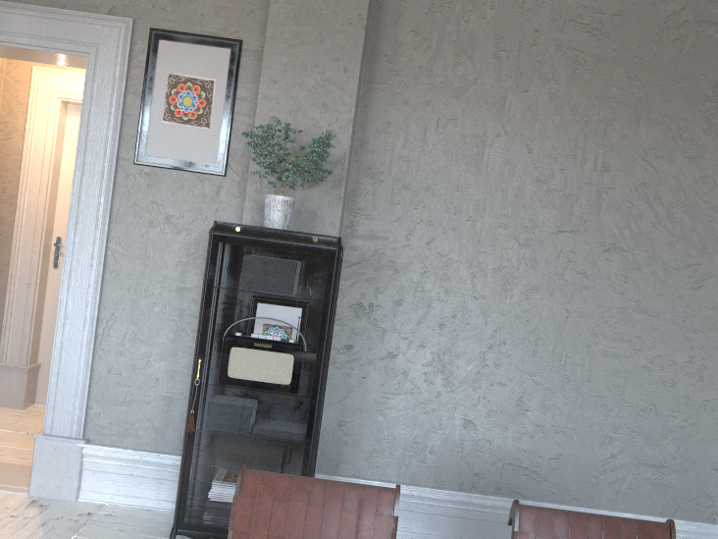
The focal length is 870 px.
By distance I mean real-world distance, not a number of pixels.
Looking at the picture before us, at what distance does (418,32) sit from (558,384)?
1888 mm

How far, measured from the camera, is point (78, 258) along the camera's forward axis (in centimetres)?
434

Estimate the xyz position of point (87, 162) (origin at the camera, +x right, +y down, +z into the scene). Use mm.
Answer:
(-1338, -527, 4329)

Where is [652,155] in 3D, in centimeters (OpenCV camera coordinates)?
(147, -57, 432)

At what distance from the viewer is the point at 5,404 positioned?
20.2ft

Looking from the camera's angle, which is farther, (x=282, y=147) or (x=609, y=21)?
(x=609, y=21)

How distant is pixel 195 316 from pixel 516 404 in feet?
5.48

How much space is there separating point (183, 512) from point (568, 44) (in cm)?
287

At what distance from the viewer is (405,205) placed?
4334 mm

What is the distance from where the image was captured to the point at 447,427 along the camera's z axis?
4.35 metres

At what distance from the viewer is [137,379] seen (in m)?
4.37

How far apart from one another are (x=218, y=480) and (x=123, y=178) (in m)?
1.59

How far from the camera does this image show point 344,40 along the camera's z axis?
4123 mm

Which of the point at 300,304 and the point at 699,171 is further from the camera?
the point at 699,171

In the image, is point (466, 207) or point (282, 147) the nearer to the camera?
point (282, 147)

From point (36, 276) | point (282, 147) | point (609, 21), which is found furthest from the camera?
point (36, 276)

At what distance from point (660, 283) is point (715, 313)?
1.05 feet

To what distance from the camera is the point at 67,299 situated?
4341mm

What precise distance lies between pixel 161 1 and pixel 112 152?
783 mm

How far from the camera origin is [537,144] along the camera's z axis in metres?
4.32

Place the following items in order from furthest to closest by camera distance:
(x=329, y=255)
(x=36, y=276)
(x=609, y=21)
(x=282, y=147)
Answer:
(x=36, y=276) → (x=609, y=21) → (x=282, y=147) → (x=329, y=255)

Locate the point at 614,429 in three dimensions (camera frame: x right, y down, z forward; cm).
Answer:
(129, 81, 435)

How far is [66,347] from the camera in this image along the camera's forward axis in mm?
4349
